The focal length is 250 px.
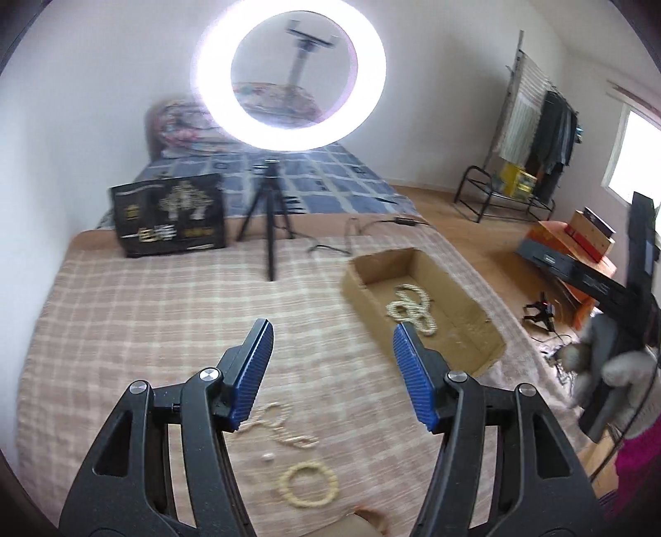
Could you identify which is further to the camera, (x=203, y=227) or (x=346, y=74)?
(x=346, y=74)

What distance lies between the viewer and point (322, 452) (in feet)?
0.743

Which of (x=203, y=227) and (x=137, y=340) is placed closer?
(x=137, y=340)

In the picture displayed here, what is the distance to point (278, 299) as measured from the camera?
39.8 centimetres

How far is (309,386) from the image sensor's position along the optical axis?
293 millimetres

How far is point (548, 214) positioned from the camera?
7.354 ft

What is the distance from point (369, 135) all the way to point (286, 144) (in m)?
1.462

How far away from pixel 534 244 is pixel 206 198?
1.581 ft

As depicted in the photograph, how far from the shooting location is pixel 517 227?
6.230 ft

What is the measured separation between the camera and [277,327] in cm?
35.6

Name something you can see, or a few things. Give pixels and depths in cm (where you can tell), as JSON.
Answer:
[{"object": "checked blanket", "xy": [144, 314], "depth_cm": 31.1}, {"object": "black tripod", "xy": [270, 222], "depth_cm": 41.6}, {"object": "black bag", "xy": [171, 215], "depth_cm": 39.5}, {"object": "loose pearl strand", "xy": [281, 432]}, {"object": "cream beaded bracelet", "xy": [308, 483]}, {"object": "pearl necklace", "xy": [413, 310]}]

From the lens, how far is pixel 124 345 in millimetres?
260

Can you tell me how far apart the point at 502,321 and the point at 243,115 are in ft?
1.955

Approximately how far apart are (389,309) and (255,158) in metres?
0.869

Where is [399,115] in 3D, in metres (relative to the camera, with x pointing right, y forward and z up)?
(0.478, 1.542, 1.028)

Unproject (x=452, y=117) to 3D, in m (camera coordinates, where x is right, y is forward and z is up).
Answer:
(0.961, 1.622, 1.141)

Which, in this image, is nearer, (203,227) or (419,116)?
(203,227)

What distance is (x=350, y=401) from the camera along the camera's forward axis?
0.284 meters
